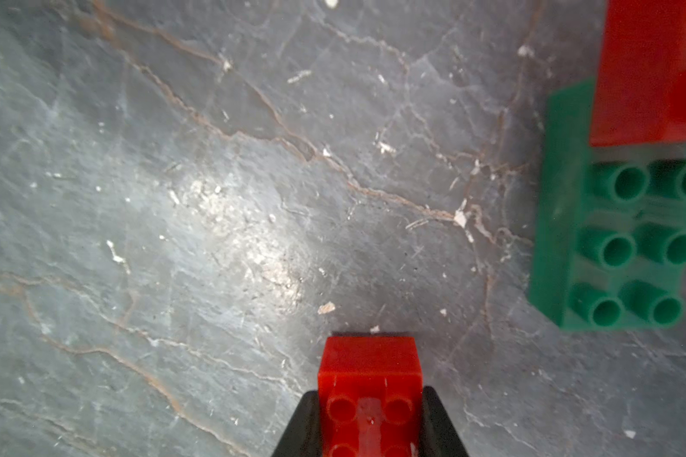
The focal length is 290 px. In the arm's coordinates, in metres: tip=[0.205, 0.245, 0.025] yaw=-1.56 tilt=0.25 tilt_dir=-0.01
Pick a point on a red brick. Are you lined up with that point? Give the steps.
Red brick: pixel (369, 362)
Where the gripper would land: (368, 416)
Gap right in the picture ≈ 0.000 m
Gap up in the picture ≈ 0.019 m
Picture right, in the arm's axes = (cos(yaw), sin(yaw)) = (cos(-1.56), sin(-1.56)) = (0.011, -1.000)
Picture up, in the arm's axes = (-sin(yaw), cos(yaw)) = (1.000, 0.011)
Move = gap right × picture right + gap up × picture up = 0.000 × (0.011, -1.000) + 0.019 × (1.000, 0.011) = (0.019, 0.000) m
Goal = tip + move = (0.205, 0.245) + (0.019, 0.000) = (0.224, 0.245) m
Distance to move = √(0.019² + 0.000²) = 0.019 m
Lined up (within 0.02 m)? 0.019 < 0.02, so yes
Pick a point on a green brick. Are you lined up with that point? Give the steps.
Green brick: pixel (587, 250)
Where the gripper would land: (368, 416)
Gap right in the picture ≈ 0.059 m
Gap up in the picture ≈ 0.053 m
Picture right, in the arm's axes = (cos(yaw), sin(yaw)) = (cos(-1.56), sin(-1.56)) = (0.011, -1.000)
Picture up, in the arm's axes = (-sin(yaw), cos(yaw)) = (1.000, 0.011)
Move = gap right × picture right + gap up × picture up = 0.059 × (0.011, -1.000) + 0.053 × (1.000, 0.011) = (0.054, -0.058) m
Goal = tip + move = (0.205, 0.245) + (0.054, -0.058) = (0.259, 0.187) m
Distance to move = √(0.054² + (-0.058)²) = 0.079 m
Lined up (within 0.02 m)? 0.079 ≥ 0.02, so no
